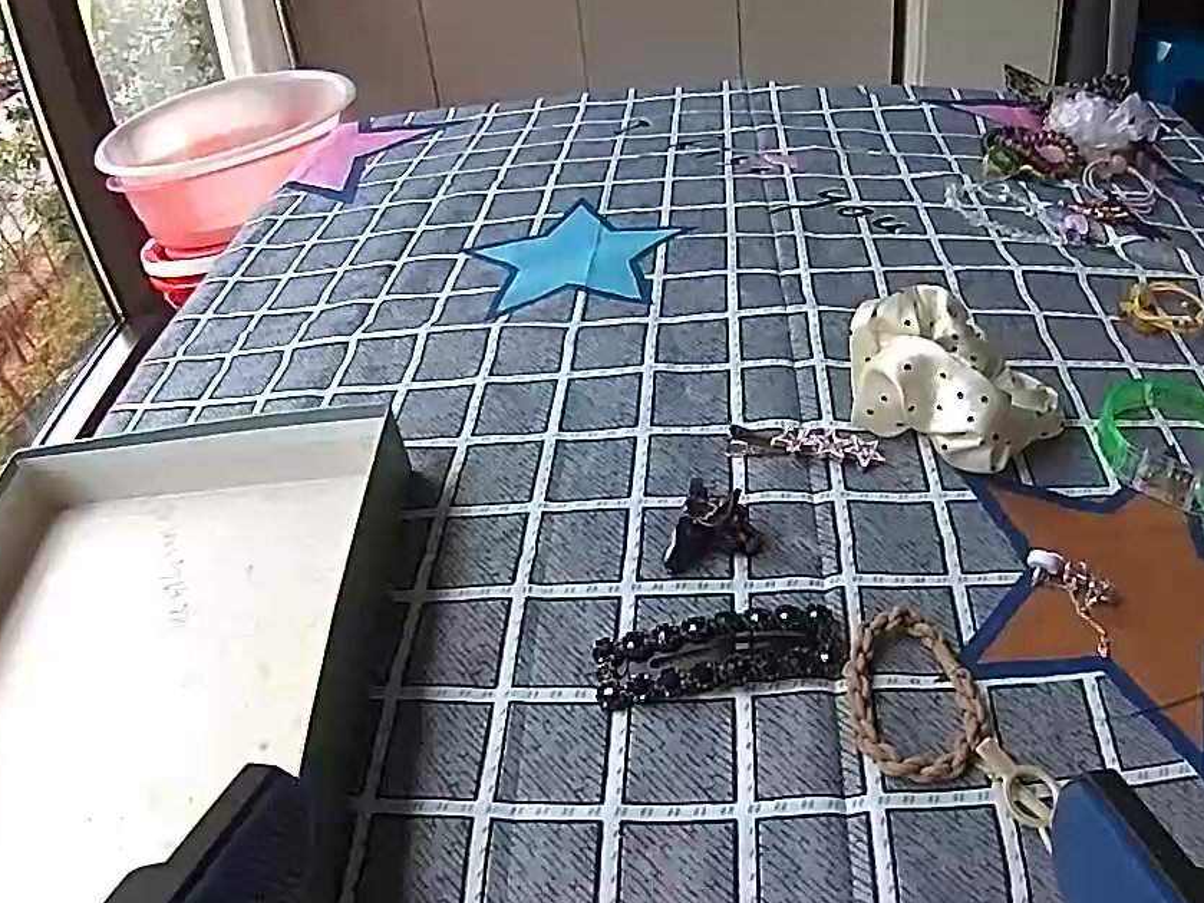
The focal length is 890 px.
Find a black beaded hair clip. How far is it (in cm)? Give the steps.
Location: (670, 661)
Edges: (596, 672), (845, 631)
Size in pixels = sqrt((845 - 596)**2 + (672 - 631)**2) = 252 px
Physical size ~ 8.4 cm
Distance from the camera = focal length * physical size / size in pixels = 890 * 8.4 / 252 = 29.7 cm
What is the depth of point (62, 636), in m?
0.306
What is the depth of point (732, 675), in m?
0.282
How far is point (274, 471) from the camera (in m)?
0.362
